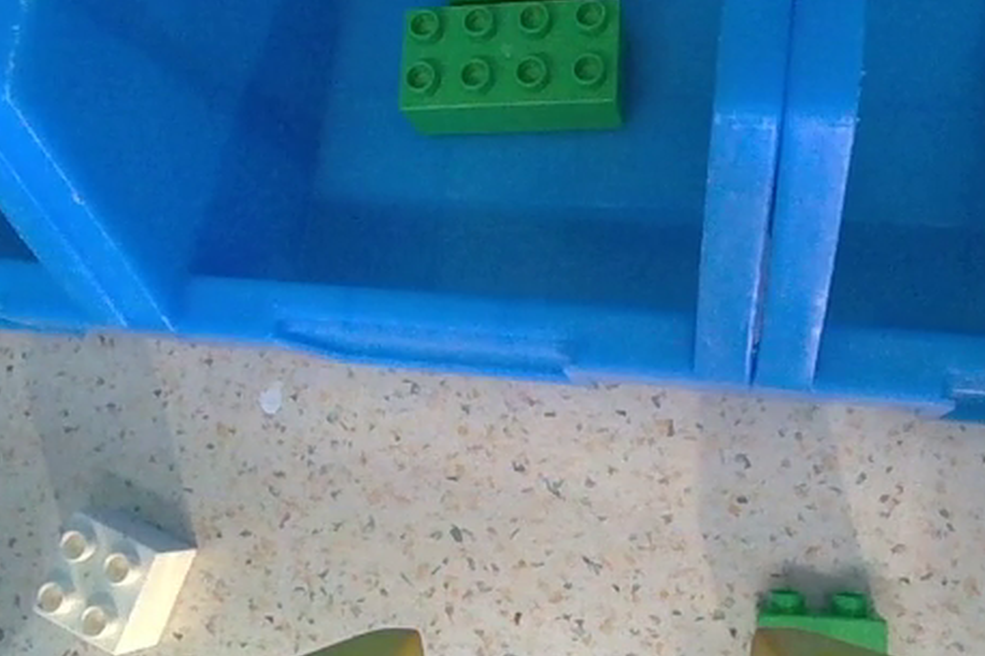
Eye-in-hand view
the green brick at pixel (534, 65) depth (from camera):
9.3 in
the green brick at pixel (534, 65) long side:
2.4 in
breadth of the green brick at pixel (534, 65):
1.4 in
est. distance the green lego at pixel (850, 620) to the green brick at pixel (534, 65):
6.7 in
